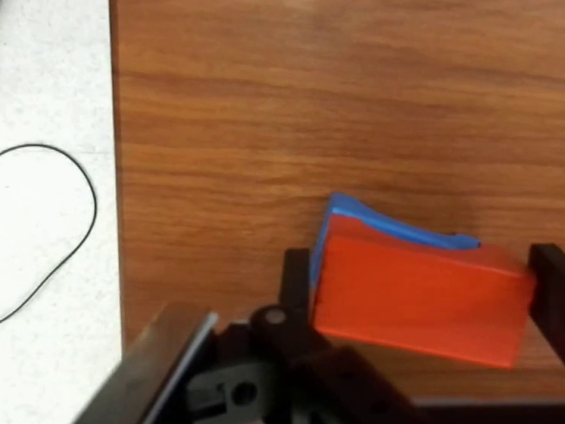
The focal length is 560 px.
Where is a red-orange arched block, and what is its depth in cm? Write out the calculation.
Position in the image: (423, 299)
Opposite edges: (321, 272), (528, 314)
Apparent span = √((528 − 321)² + (314 − 272)²) = 211 px
Real span ≈ 6.0 cm
Distance from the camera = focal length × real span ÷ apparent span = 560 × 6.0 ÷ 211 = 15.9 cm
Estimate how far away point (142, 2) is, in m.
0.200
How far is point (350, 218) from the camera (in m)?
0.183
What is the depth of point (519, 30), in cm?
19.9
